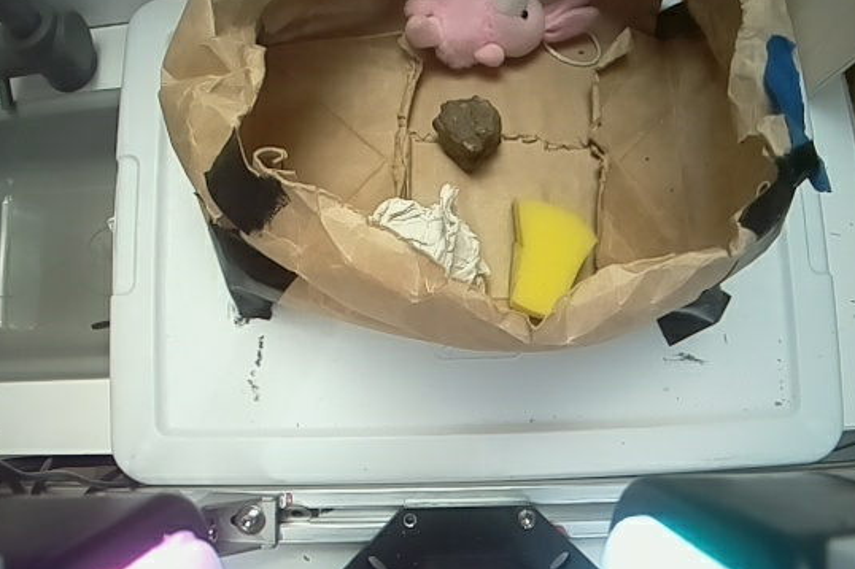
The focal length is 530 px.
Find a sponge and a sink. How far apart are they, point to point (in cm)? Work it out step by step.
Sponge: pixel (549, 255), depth ≈ 25.8 cm
Sink: pixel (8, 255), depth ≈ 37.5 cm
Gap across the image ≈ 36.6 cm
Depth gap = 37.5 - 25.8 = 11.7 cm
Total distance = √(gap across the image² + depth gap²) = √(36.6² + 11.7²) = 38.4 cm
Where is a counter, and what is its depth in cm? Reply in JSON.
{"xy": [391, 412], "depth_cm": 28.6}
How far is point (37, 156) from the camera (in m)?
0.36
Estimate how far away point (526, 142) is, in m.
0.29
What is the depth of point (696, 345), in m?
0.28
